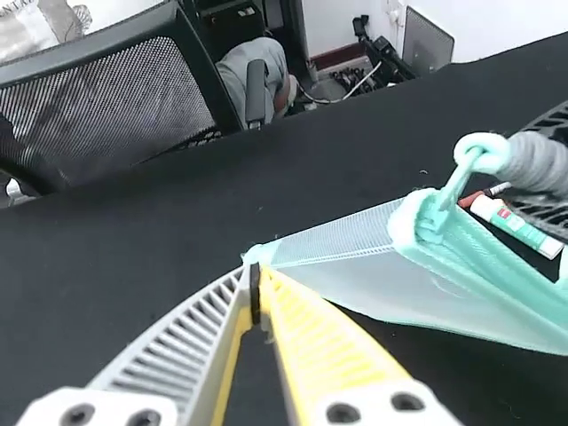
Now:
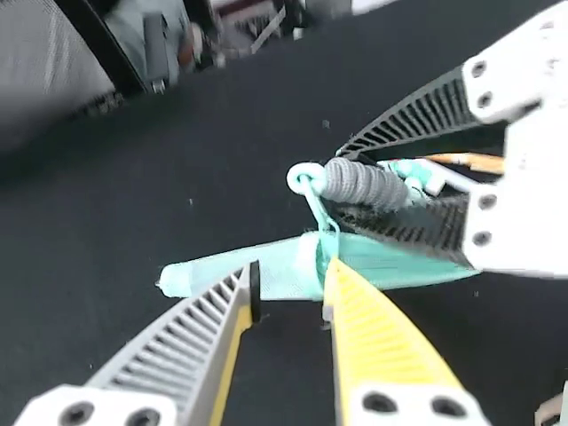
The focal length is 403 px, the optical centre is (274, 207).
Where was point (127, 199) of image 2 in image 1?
[214, 228]
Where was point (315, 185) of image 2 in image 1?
moved
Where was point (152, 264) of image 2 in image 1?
hidden
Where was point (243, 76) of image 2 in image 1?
[339, 121]
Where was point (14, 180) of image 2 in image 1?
[118, 201]
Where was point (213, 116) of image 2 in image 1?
[305, 157]
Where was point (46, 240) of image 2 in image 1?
[137, 258]
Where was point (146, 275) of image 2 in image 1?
hidden
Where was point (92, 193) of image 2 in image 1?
[184, 220]
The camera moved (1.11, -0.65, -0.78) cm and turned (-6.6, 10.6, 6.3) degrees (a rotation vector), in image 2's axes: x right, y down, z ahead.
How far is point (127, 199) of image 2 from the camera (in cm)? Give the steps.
In image 1: (214, 228)
Lens distortion: small
Without the rotation = (214, 228) rotated by (6.6, -10.6, -6.3) degrees = (135, 192)
Parallax in x = 135 - 127 = 8 px, too small to triangulate
Estimated depth ≈ 44.0 cm
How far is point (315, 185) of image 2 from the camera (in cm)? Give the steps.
In image 1: it moved, so can't triangulate
Estimated depth ≈ 14.9 cm
